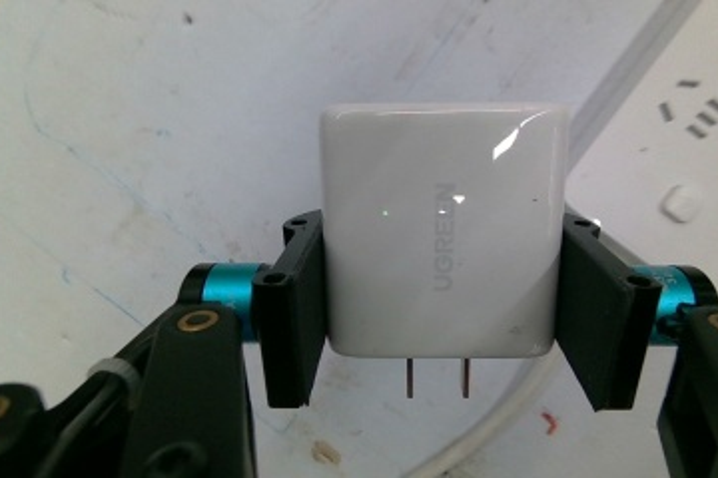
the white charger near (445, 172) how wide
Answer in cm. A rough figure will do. ~5 cm
